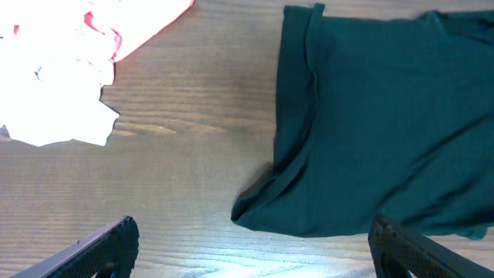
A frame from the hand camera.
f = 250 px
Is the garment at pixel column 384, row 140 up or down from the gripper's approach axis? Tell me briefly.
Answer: Shift down.
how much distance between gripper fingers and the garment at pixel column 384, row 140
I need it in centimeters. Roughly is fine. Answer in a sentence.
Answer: Measured at the fingertips, my distance to the garment at pixel column 384, row 140 is 32 cm.
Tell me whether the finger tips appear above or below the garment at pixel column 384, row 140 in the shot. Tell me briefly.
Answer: In the shot, the finger tips are below the garment at pixel column 384, row 140.
